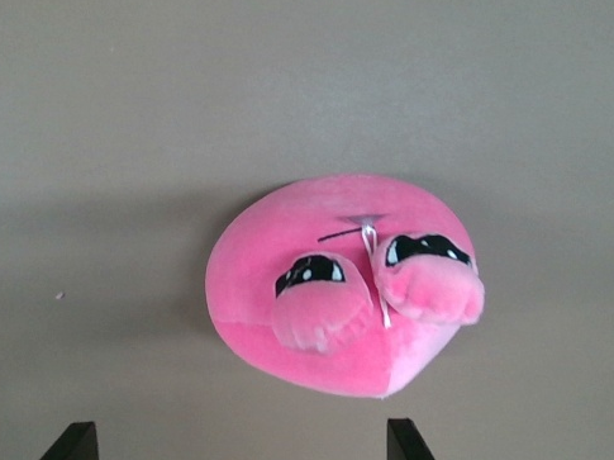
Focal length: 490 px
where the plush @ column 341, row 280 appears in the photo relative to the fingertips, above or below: above
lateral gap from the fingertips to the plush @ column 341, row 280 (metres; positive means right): +0.043
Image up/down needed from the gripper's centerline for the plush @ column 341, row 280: up
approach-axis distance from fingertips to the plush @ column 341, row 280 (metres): 0.074
